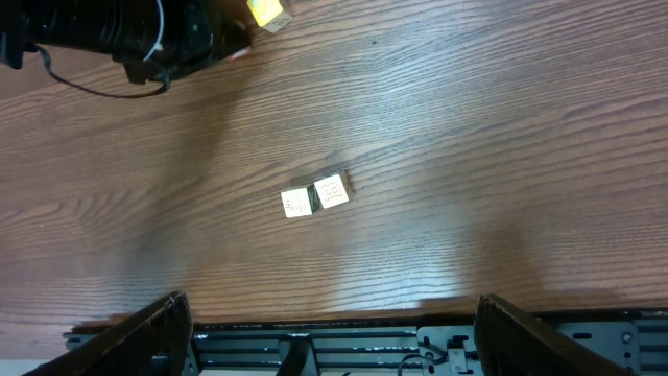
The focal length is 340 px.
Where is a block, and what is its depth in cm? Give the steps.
Location: (332, 187)
Opposite edges: (318, 195), (349, 184)
Size in the image = sqrt((349 - 318)**2 + (195 - 184)**2) = 33 px
Real size ~ 3.5 cm
Depth = focal length * real size / size in the image = 340 * 3.5 / 33 = 36.1 cm
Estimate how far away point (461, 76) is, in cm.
33.0
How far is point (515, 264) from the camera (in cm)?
35.2
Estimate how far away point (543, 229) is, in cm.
33.8
